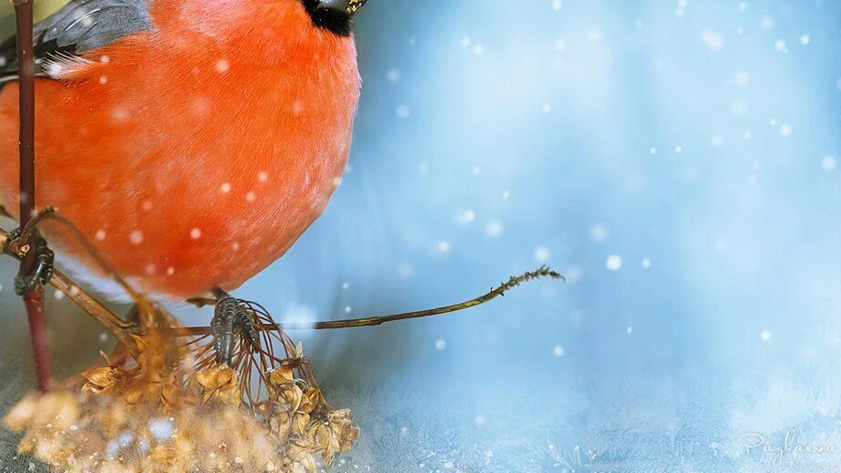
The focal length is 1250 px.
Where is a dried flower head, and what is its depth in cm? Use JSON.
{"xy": [185, 418], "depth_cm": 21.2}
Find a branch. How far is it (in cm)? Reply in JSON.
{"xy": [30, 98], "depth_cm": 21.8}
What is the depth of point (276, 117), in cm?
24.7
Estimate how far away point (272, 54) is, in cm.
25.0
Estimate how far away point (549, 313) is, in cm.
25.7
